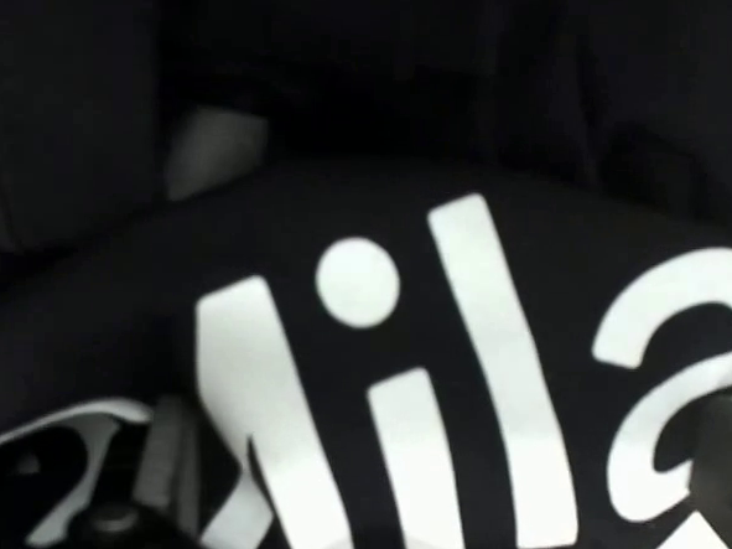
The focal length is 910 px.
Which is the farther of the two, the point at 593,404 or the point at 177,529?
the point at 593,404

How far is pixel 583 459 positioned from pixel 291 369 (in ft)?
0.160

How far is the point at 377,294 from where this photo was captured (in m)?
0.128

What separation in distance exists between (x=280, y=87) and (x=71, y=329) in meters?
0.046

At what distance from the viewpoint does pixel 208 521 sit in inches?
5.17

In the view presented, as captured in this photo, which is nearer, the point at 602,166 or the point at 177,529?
the point at 177,529

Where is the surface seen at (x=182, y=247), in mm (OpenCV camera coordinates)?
(-25, -4, 123)

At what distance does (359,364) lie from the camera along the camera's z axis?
0.416 ft

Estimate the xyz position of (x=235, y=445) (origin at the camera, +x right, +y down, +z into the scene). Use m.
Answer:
(-0.018, 0.024, 0.126)

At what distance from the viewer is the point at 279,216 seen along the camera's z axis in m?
0.126

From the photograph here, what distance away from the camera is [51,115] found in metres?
0.116

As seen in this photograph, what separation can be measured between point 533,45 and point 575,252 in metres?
0.031

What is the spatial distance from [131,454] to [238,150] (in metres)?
0.049

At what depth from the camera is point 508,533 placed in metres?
0.141

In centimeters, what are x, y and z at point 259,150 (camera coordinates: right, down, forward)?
(-1.6, -1.9, 13.9)

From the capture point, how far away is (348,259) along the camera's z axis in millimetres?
127

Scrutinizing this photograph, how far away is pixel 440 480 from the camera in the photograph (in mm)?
133

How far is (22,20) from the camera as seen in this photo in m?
0.112

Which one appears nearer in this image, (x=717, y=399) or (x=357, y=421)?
(x=357, y=421)

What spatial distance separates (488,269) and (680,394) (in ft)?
0.126

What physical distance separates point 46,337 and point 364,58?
0.060m
